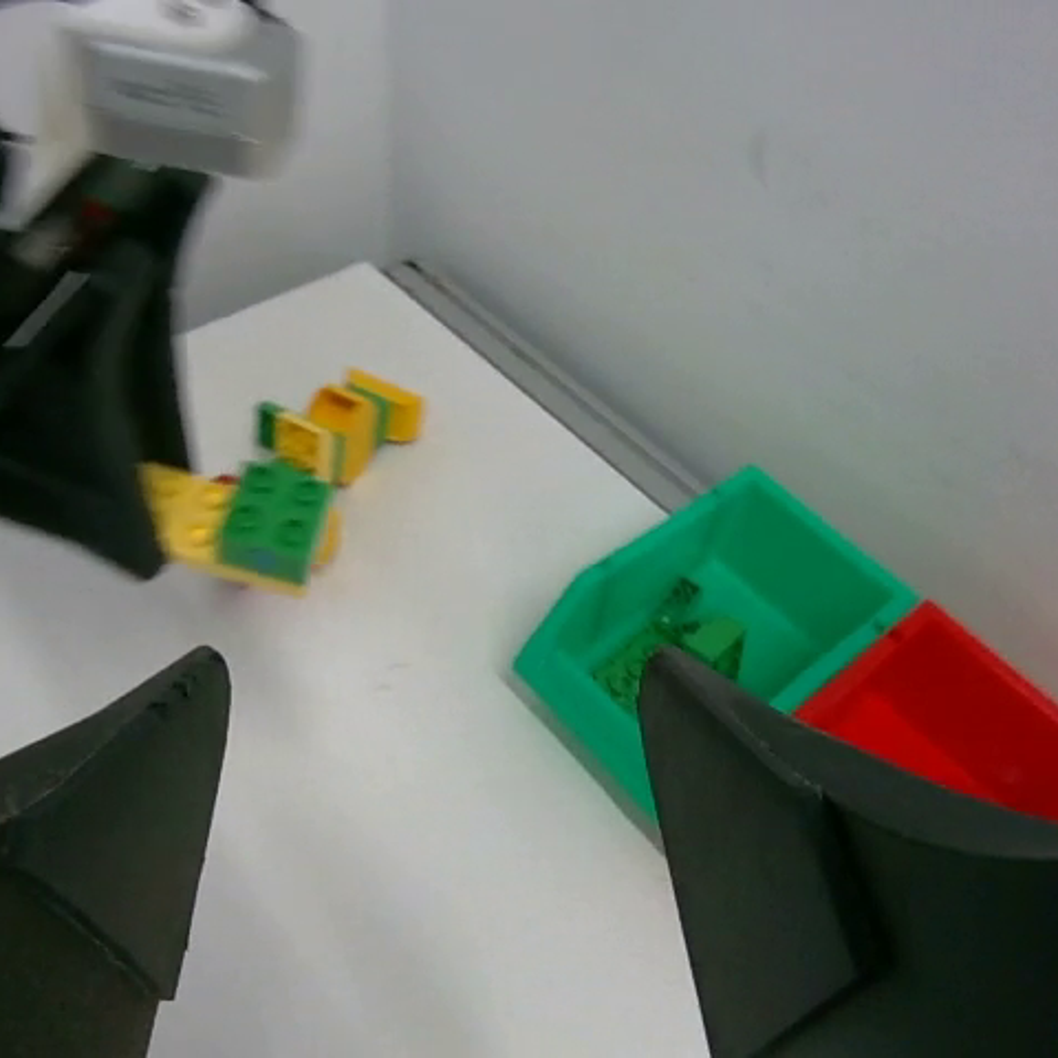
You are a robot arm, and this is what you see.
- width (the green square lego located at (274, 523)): 0.030 m
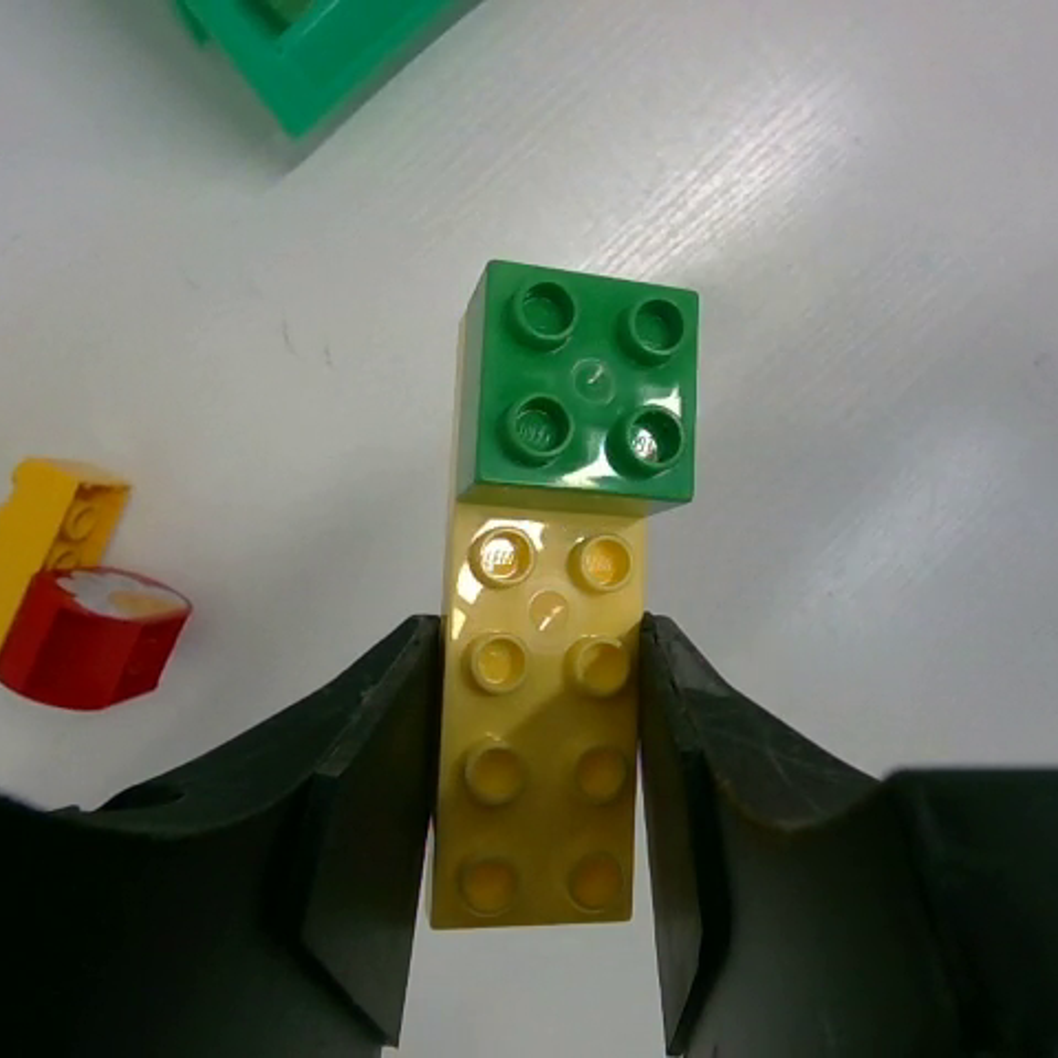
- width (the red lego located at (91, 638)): 0.050 m
